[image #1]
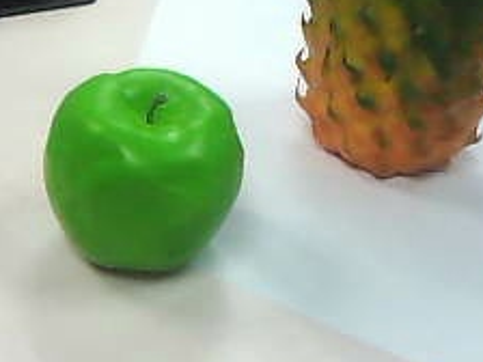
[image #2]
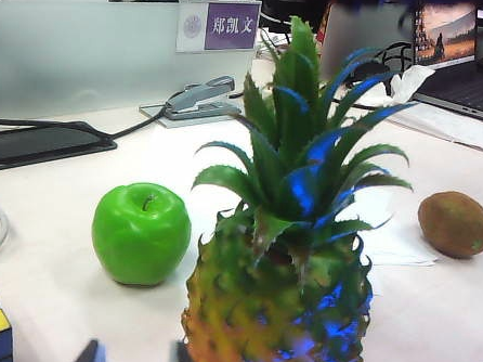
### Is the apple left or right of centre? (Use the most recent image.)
Left.

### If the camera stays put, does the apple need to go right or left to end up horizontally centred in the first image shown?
Right.

